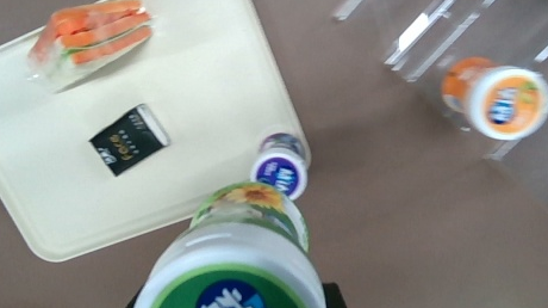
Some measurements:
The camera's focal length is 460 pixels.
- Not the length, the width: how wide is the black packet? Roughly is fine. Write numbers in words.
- Fifty-two millimetres
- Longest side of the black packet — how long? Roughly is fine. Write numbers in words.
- Seventy-five millimetres
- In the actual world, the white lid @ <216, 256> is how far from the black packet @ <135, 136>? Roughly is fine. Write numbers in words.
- Four hundred twenty-one millimetres
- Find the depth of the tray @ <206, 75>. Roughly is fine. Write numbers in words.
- Five hundred nineteen millimetres
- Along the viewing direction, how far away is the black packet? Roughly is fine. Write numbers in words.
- Five hundred thirteen millimetres
